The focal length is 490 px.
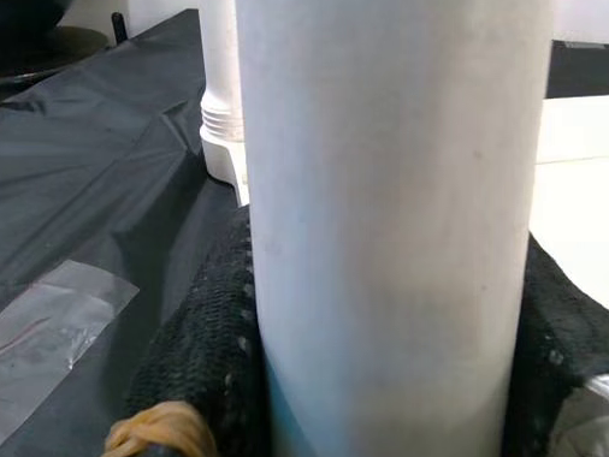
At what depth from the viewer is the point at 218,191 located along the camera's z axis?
12.88 inches

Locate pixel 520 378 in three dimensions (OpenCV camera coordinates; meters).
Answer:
(0.028, 0.019, 0.061)

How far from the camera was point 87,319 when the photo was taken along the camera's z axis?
23.4 centimetres

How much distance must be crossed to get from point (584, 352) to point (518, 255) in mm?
14

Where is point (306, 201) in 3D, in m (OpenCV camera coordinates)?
(0.000, -0.003, 0.053)

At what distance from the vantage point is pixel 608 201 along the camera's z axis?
284 mm

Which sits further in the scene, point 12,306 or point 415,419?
point 12,306

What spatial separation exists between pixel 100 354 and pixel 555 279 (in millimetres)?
206

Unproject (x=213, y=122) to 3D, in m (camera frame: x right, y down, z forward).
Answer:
(-0.062, -0.074, 0.335)

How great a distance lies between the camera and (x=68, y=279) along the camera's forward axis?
0.25 m

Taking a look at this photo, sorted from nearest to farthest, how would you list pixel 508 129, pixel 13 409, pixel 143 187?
pixel 508 129 → pixel 13 409 → pixel 143 187

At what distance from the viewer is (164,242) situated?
283mm

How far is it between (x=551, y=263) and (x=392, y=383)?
0.03 meters

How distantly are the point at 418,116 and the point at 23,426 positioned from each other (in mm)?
206

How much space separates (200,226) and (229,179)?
52mm

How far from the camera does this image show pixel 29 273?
0.851 ft

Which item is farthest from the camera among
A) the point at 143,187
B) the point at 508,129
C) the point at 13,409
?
the point at 143,187

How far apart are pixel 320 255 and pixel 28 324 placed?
0.735 ft

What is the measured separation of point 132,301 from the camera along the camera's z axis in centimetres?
24.6

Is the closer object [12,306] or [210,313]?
[210,313]

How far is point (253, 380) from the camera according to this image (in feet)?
0.20

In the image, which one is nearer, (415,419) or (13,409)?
(415,419)

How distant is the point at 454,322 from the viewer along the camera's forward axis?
0.05 m
